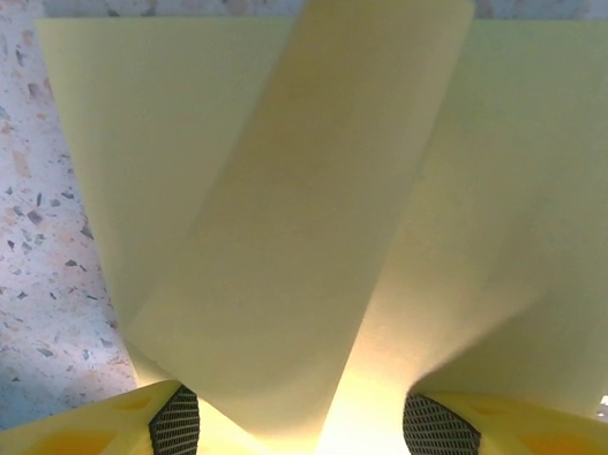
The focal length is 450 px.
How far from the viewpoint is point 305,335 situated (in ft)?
0.283

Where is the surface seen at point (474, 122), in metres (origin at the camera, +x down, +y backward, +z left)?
(-0.014, -0.061, -0.023)

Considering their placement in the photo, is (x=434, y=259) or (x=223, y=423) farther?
(x=223, y=423)

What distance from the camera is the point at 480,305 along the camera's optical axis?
2.91 inches

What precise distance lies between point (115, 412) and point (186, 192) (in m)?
0.039

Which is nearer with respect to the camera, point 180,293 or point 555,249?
point 555,249

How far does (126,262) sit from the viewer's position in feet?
0.296

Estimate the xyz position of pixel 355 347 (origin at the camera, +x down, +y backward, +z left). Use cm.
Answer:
(2.3, -8.5, -1.0)

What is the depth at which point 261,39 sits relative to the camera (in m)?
0.064

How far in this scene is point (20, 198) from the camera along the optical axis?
3.55 inches

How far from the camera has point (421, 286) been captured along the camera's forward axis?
0.246ft

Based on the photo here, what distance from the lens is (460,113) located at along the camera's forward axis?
0.061 meters

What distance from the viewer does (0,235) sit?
0.097 meters

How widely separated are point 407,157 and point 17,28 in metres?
0.065

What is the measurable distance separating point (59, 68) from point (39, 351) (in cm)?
7.5

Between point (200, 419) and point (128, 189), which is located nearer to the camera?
point (128, 189)

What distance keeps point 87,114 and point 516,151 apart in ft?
0.224

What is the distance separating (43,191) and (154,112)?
0.106 ft

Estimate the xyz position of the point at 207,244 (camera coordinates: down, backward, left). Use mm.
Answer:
(3, -82, 18)

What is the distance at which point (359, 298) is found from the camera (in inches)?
3.12

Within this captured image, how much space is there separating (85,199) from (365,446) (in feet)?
0.253
